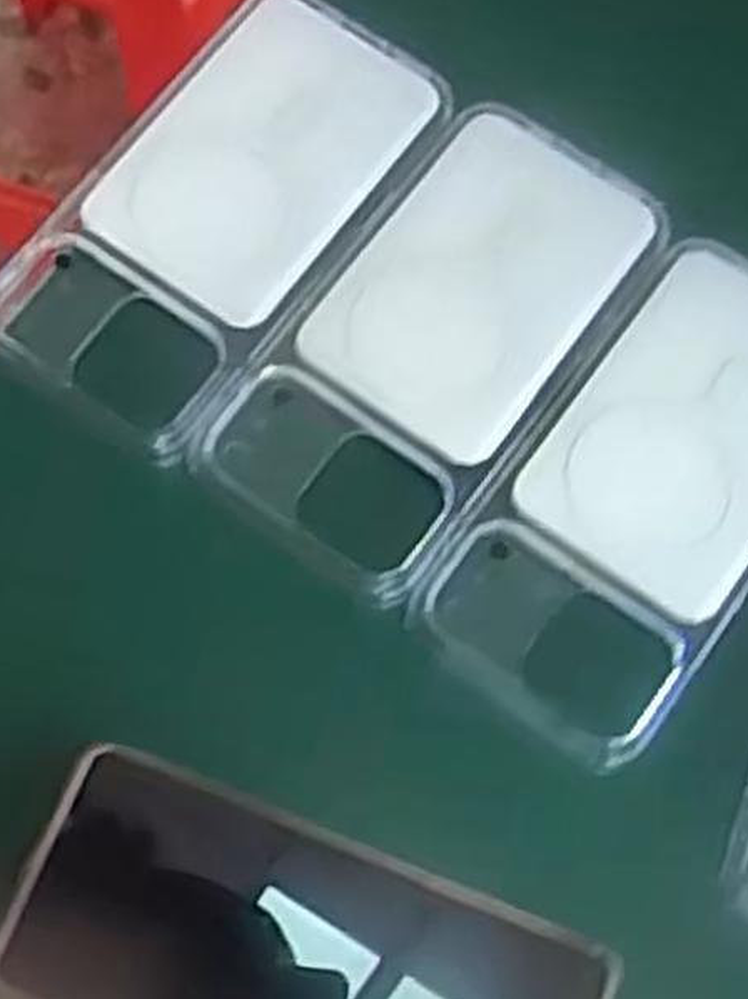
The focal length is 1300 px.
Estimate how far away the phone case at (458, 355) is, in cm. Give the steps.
Endpoints: (573, 151), (286, 540)
Actual size ≈ 15.0 cm
Apparent size = √((573 − 286)² + (540 − 151)²) = 483 px
Distance = focal length × actual size / apparent size = 1300 × 15.0 / 483 = 40.4 cm
